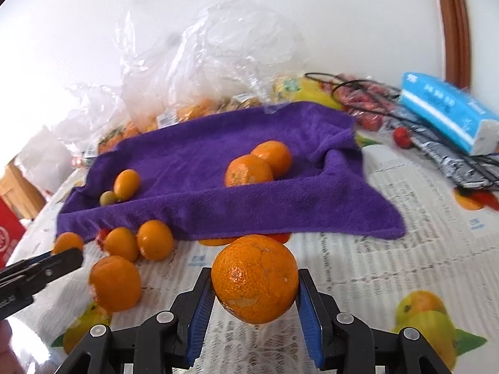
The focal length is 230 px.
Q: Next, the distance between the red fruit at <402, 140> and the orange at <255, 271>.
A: about 257 mm
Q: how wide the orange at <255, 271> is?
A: about 40 mm
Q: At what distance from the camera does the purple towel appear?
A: about 297 mm
